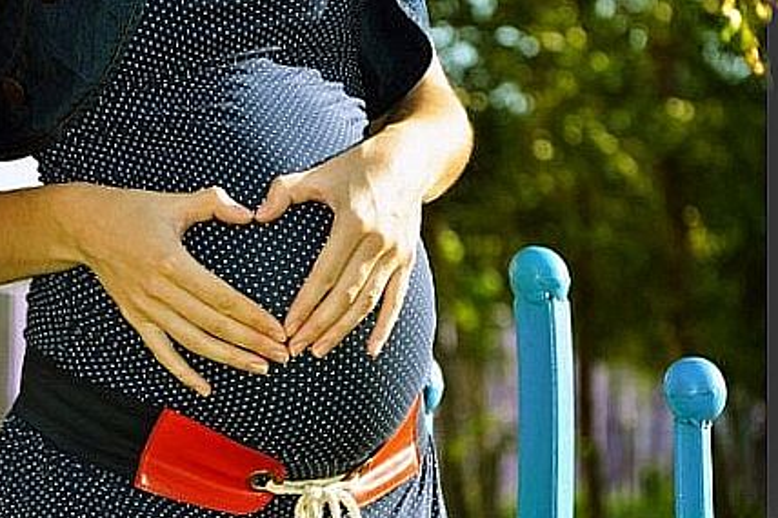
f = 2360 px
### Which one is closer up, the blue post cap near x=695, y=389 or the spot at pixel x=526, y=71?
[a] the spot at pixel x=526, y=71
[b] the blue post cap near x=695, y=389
[b]

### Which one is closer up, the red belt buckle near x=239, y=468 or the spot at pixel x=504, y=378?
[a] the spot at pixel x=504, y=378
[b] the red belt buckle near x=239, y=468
[b]

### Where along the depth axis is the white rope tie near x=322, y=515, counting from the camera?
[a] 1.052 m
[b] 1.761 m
[b]

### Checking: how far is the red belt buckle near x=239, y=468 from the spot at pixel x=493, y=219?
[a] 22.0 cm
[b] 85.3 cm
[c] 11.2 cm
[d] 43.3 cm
[b]

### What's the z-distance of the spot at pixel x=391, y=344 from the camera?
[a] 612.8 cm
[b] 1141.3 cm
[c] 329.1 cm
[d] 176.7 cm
[d]

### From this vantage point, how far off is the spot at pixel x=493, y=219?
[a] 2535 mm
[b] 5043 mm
[a]

